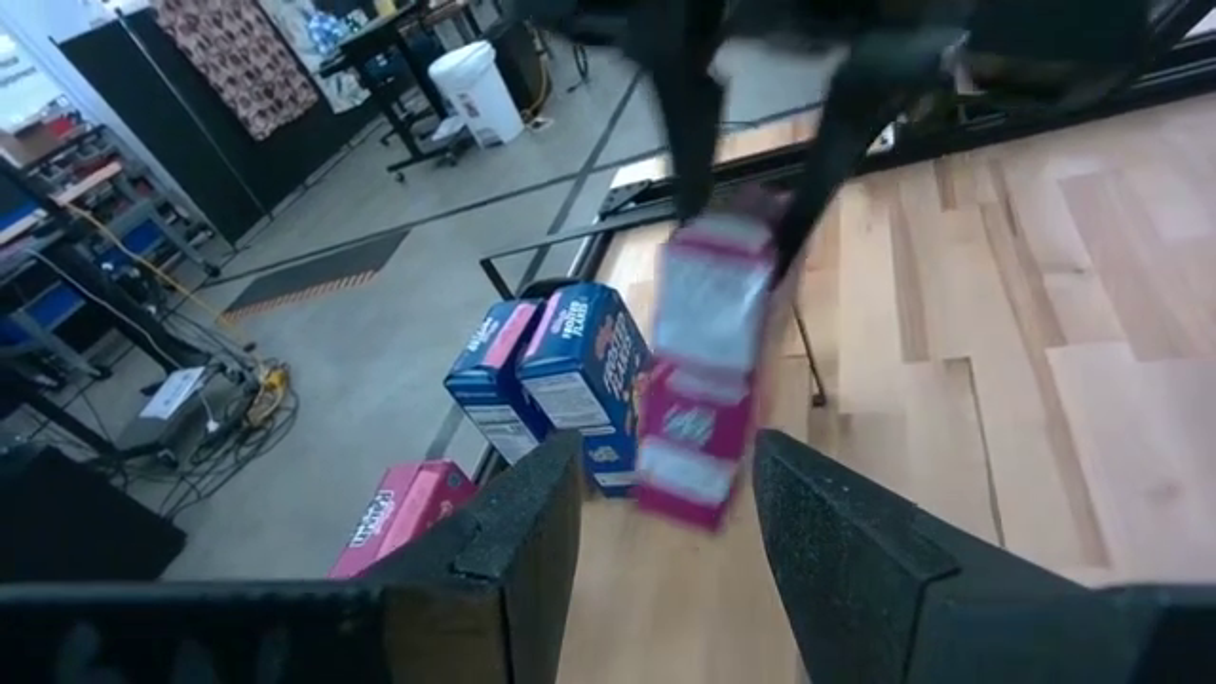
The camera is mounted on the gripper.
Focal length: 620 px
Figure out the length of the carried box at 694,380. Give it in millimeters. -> 105mm
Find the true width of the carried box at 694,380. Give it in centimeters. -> 3.4cm
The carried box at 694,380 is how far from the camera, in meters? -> 0.204m
